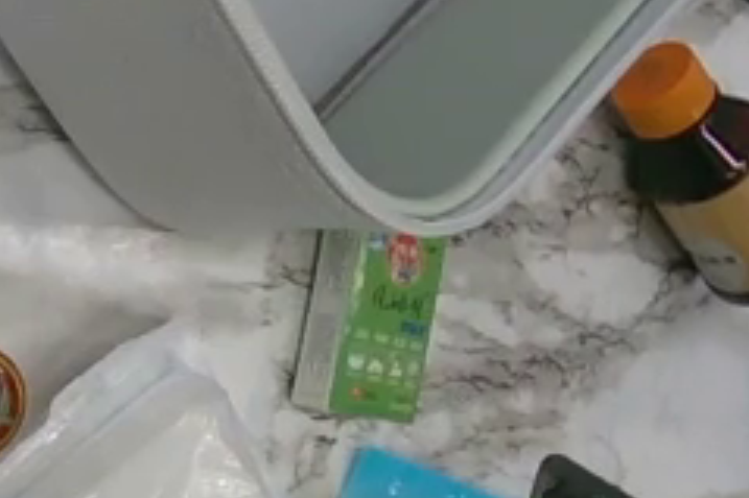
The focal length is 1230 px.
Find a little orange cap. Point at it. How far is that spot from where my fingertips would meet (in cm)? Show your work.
Where the fingertips would meet: at (172, 483), depth ≈ 14.9 cm
Little orange cap: at (665, 92), depth ≈ 38.8 cm
Ahead = object depth - fingertip depth = 38.8 - 14.9 = 23.9 cm
Right of the fingertips ≈ 14.6 cm
Down from the fingertips ≈ -9.4 cm
Total distance = √(ahead² + right² + down²) = √(23.9² + 14.6² + (-9.4)²) = 29.5 cm
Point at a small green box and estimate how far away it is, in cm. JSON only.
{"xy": [365, 336], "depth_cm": 33.2}
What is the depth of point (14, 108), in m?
0.281
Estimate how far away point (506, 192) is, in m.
0.258
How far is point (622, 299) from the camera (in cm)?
42.9
